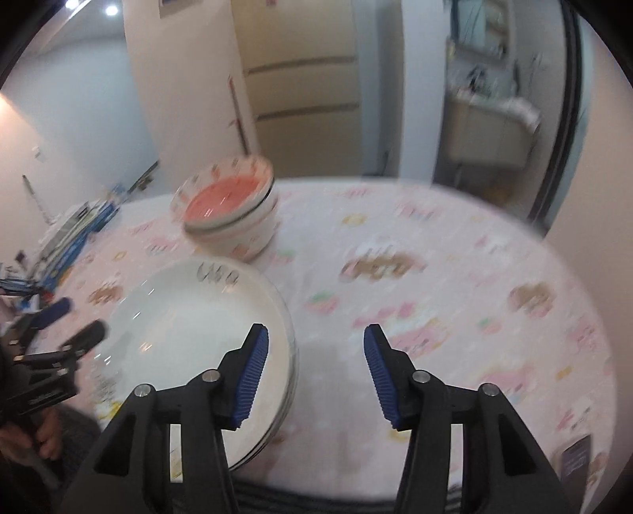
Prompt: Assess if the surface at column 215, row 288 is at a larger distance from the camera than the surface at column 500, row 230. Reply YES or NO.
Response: NO

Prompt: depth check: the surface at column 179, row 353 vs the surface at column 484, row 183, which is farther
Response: The surface at column 484, row 183

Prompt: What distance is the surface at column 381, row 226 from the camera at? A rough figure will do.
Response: About 32cm

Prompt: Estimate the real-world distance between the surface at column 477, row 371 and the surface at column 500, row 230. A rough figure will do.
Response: About 25cm

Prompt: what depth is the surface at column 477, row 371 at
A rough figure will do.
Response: About 17cm

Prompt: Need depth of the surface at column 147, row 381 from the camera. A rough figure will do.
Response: About 17cm

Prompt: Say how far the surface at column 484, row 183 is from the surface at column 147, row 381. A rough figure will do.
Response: About 248cm

